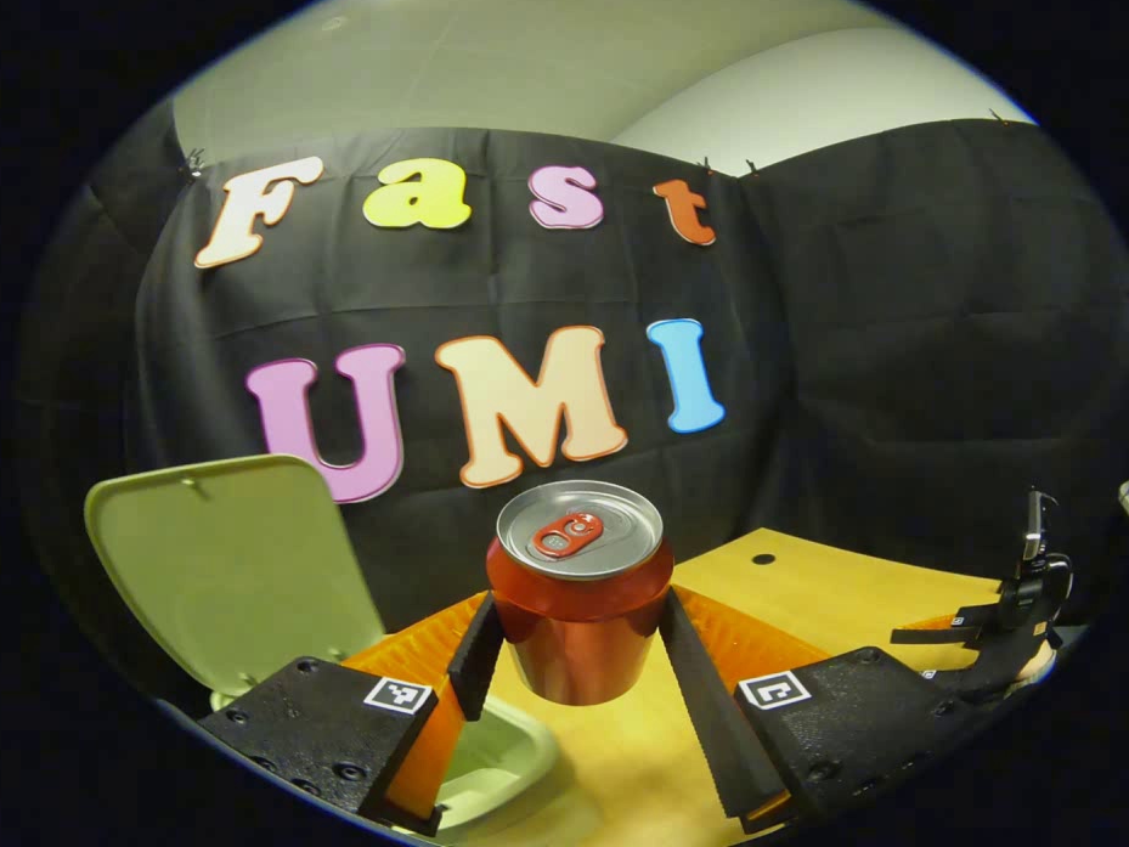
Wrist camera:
Q: Before I do anything, I need to know how wide the lid at [565, 504] is. Answer in millimetres. A rough figure will do.
A: 48
Q: Estimate the camera's range to the lid at [565, 504]. Answer in millimetres. A rough figure will do.
A: 115
Q: Say the depth of the can at [576, 553]. Answer in millimetres. A rough figure will do.
A: 98
